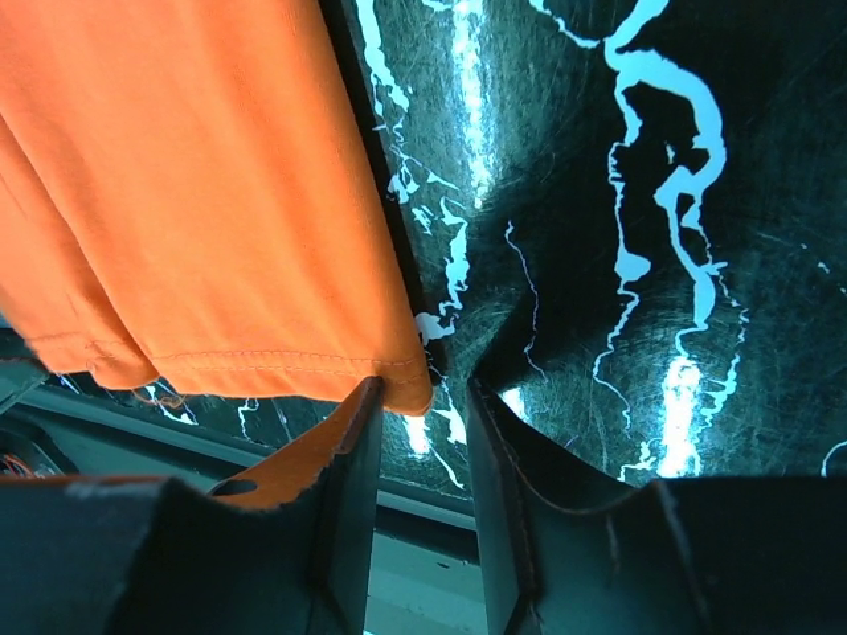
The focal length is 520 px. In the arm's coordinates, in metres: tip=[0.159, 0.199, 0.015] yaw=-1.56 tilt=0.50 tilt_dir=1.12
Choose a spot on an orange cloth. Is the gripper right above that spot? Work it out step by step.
Orange cloth: at (195, 238)
Going straight down, the gripper lands at: (422, 390)
Offset right in the picture ≈ -0.071 m
Offset up in the picture ≈ 0.035 m
Picture right, in the arm's axes = (cos(yaw), sin(yaw)) = (cos(-1.56), sin(-1.56)) = (0.011, -1.000)
Picture up, in the arm's axes = (-sin(yaw), cos(yaw)) = (1.000, 0.011)
Move = offset right × picture right + offset up × picture up = -0.071 × (0.011, -1.000) + 0.035 × (1.000, 0.011) = (0.034, 0.071) m
Target = tip + move = (0.159, 0.199) + (0.034, 0.071) = (0.193, 0.270) m
Length of the move = √(0.034² + 0.071²) = 0.079 m
Lined up (within 0.02 m)? 0.079 ≥ 0.02, so no
